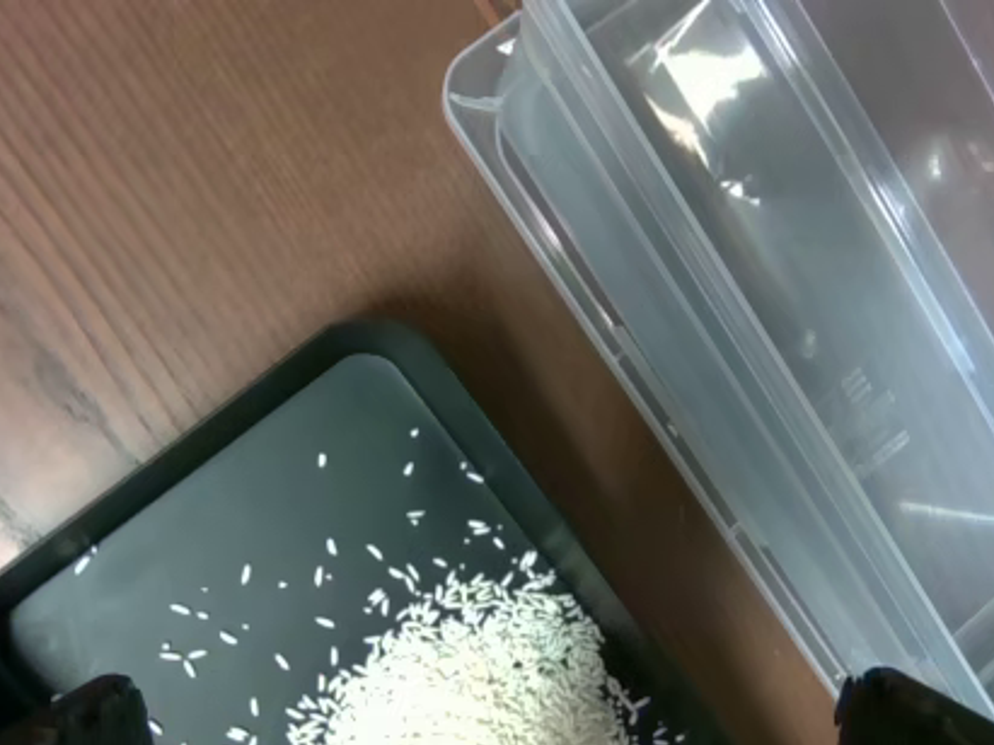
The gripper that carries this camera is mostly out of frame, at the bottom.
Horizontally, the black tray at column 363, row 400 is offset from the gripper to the left.
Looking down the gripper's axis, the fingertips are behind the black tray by 18.4 centimetres.
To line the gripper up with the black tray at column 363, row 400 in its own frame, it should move 4.4 centimetres left and 3.8 centimetres down.
